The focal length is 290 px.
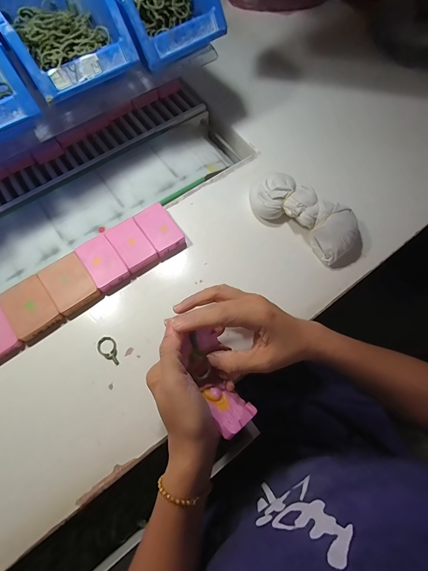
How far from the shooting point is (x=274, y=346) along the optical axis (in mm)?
280

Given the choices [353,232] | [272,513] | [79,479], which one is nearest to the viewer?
[272,513]

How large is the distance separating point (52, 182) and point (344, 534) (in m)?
0.54

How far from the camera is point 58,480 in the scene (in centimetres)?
31.5

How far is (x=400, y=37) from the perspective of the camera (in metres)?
0.53

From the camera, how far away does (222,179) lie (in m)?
0.45

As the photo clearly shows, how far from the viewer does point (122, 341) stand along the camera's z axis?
14.17 inches

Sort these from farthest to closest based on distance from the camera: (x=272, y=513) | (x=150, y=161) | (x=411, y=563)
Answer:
1. (x=150, y=161)
2. (x=272, y=513)
3. (x=411, y=563)

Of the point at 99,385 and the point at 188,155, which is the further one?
the point at 188,155

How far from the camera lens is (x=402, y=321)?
1.00 meters

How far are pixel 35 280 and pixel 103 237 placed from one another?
0.10 metres

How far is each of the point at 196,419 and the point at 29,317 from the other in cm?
24.7

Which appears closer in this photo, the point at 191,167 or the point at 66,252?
the point at 66,252

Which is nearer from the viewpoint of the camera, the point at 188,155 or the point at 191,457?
the point at 191,457

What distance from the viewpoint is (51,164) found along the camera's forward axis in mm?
448

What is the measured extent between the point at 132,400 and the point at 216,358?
0.13m

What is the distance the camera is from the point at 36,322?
0.35m

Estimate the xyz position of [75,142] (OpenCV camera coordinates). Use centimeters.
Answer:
(-23.1, -23.8, 46.2)

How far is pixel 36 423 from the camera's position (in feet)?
1.09

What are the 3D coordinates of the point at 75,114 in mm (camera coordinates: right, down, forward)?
(-174, -216, 350)

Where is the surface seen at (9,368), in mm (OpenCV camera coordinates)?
(-249, 101, 346)

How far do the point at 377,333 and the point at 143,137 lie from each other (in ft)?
3.20

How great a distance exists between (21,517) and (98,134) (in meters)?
0.53
